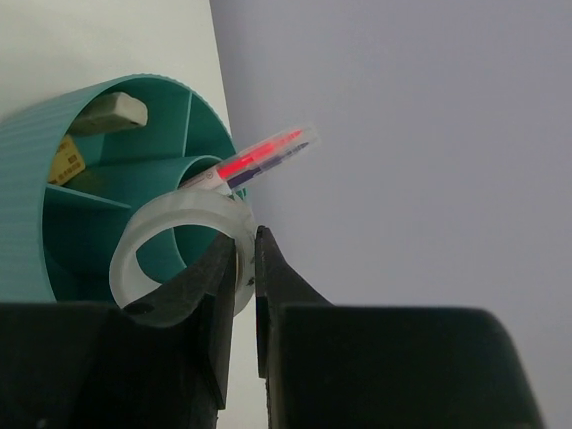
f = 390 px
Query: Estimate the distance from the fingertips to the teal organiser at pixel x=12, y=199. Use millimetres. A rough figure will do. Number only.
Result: 92
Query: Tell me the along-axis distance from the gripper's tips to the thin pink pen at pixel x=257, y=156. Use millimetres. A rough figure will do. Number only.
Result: 58
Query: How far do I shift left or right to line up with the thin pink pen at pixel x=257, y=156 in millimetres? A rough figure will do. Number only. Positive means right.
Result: +4
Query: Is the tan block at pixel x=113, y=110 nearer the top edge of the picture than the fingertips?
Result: yes
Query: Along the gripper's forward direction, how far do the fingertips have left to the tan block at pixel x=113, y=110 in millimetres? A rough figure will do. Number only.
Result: 73
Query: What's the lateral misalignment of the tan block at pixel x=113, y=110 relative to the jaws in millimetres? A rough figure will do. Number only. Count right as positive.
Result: -68
